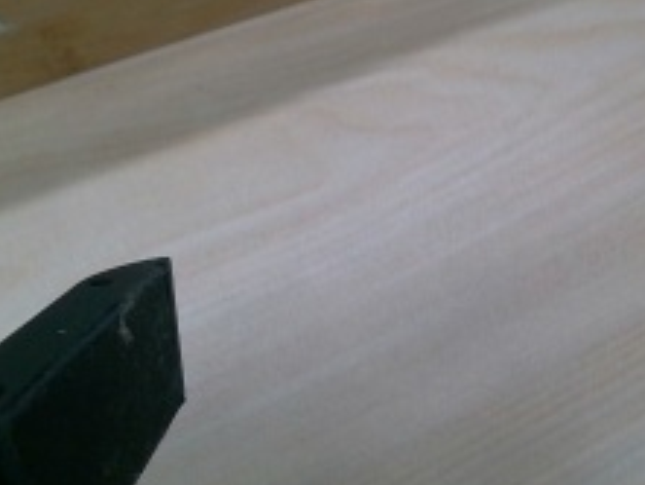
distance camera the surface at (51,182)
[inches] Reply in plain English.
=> The estimated depth of the surface at (51,182) from the camera is 6.4 inches.
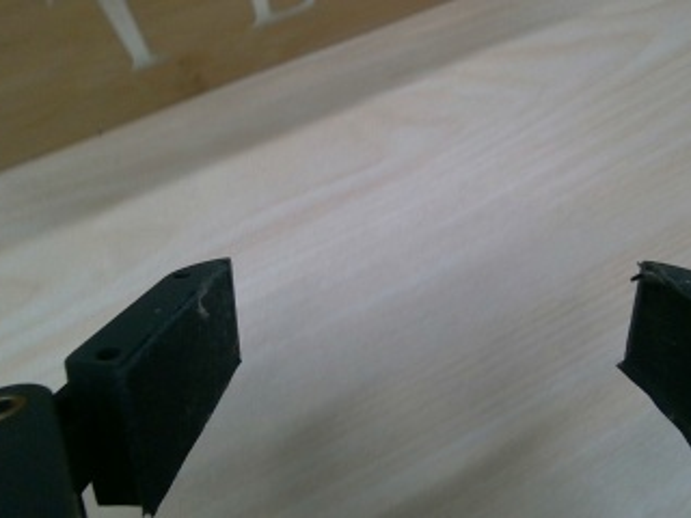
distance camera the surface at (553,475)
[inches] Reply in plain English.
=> The estimated depth of the surface at (553,475) from the camera is 4.2 inches.
